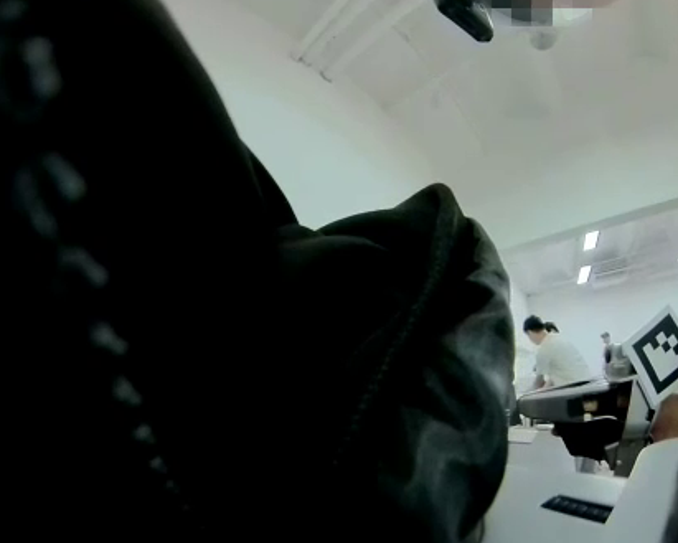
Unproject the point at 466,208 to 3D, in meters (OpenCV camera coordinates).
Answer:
(1.308, -0.666, 2.510)

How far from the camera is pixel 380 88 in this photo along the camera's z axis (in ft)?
5.43

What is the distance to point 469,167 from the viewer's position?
2334 mm

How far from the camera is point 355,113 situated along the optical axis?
4.725ft

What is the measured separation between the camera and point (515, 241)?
2585 mm

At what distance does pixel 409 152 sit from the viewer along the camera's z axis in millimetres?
1871

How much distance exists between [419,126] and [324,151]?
1.34m

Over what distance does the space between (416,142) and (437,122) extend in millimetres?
245

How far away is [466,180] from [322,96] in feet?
5.81

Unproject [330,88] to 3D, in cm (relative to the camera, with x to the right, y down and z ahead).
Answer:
(-1.8, -107.3, 133.5)

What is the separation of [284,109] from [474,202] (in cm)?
219.2

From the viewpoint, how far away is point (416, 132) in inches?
79.50

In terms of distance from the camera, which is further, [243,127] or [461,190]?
[461,190]

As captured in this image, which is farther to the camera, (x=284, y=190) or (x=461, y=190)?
(x=461, y=190)

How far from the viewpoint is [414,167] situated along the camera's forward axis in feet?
6.05

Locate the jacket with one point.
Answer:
[183,387]

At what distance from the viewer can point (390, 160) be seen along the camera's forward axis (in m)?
1.54

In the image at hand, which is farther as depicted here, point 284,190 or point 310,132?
point 310,132
